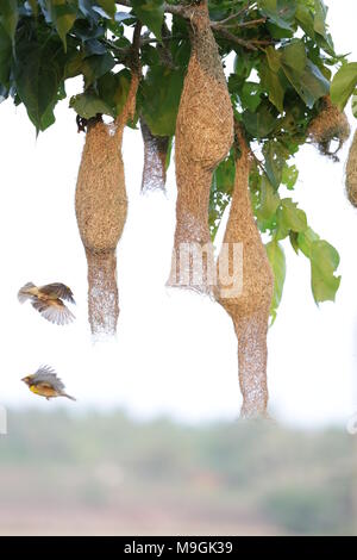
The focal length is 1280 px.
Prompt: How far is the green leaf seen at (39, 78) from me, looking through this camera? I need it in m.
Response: ~2.97 meters

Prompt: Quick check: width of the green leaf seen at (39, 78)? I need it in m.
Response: ~0.11 meters

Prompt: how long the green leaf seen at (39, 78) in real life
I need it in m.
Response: ~0.20 meters

